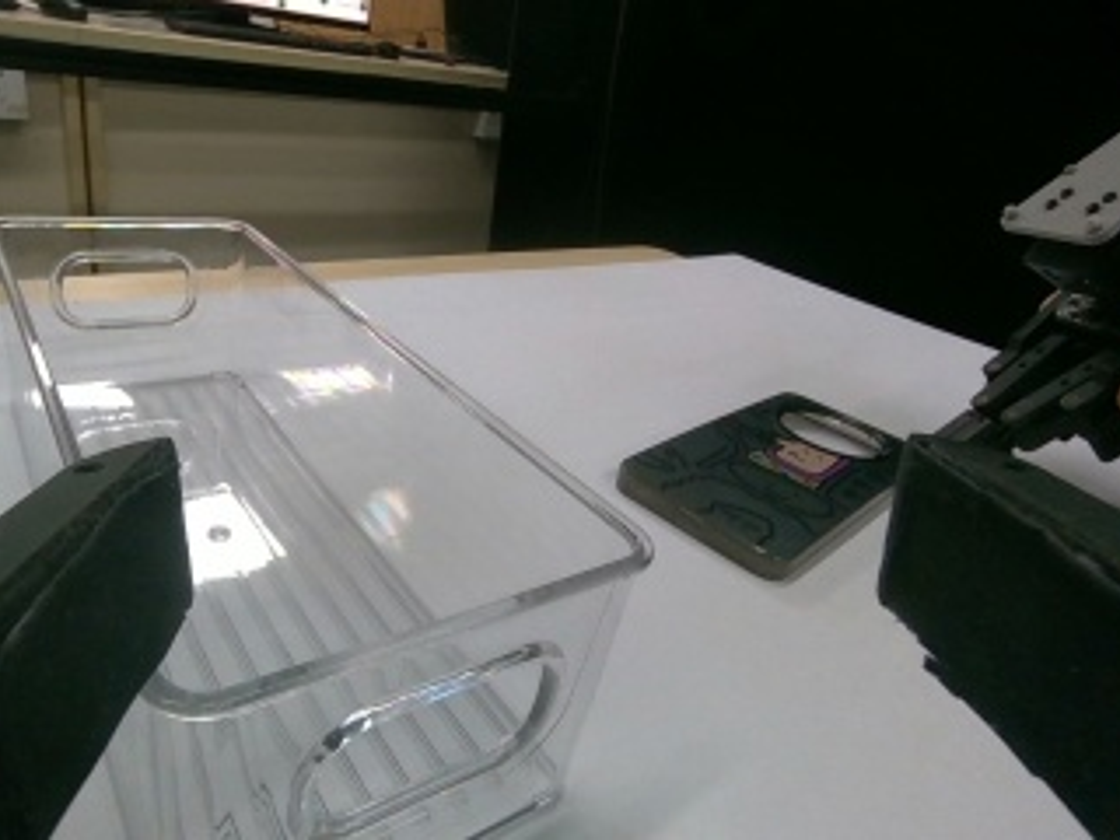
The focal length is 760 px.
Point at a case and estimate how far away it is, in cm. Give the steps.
Position in the image: (768, 477)
Opposite edges: (680, 434), (862, 524)
Apparent size = √((862 − 680)² + (524 − 434)²) = 203 px
Real size ≈ 8.2 cm
Depth = focal length × real size / apparent size = 760 × 8.2 / 203 = 30.7 cm
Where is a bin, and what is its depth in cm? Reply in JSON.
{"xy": [295, 526], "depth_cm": 26.7}
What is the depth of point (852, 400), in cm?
44.7
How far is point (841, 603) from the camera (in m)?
0.270
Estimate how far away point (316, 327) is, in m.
0.273
